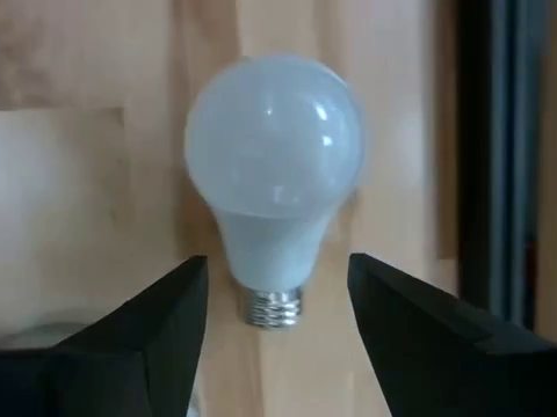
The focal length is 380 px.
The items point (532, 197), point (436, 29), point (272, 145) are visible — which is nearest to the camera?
point (272, 145)

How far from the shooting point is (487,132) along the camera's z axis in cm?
17.4

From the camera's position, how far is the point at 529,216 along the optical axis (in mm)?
223

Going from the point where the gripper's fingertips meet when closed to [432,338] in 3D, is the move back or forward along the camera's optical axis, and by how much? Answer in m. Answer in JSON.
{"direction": "back", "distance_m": 0.039}

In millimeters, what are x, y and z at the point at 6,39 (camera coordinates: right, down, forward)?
(-92, -57, 120)

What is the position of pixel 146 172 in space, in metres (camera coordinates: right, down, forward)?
(-0.050, -0.014, 0.140)

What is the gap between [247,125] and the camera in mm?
114

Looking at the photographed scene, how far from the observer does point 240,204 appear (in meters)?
0.12

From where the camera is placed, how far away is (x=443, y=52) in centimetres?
18.0

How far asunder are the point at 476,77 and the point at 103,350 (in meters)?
0.19

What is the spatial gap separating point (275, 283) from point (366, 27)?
116 millimetres

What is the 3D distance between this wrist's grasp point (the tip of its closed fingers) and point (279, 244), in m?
0.02

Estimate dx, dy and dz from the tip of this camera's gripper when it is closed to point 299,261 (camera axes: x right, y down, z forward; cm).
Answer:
(0.4, 0.0, 2.3)

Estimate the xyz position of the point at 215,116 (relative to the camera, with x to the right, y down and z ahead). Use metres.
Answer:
(-0.020, -0.029, 0.117)

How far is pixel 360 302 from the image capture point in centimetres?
9.9

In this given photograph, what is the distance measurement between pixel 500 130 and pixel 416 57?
5.0 cm

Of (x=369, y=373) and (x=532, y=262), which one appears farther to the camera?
(x=532, y=262)

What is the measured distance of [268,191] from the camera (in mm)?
117

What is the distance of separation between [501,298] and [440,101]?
3.85 inches

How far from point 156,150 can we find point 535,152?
20.5 centimetres

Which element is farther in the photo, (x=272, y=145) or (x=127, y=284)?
(x=127, y=284)

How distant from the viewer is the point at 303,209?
0.393 feet

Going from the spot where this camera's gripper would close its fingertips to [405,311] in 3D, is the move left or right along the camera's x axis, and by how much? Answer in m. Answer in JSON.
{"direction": "right", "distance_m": 0.023}

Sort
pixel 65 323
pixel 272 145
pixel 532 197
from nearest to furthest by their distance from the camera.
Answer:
pixel 272 145 → pixel 65 323 → pixel 532 197

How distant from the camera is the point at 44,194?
12.9 cm

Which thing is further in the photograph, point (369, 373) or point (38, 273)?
point (369, 373)

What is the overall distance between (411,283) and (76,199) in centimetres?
11.5
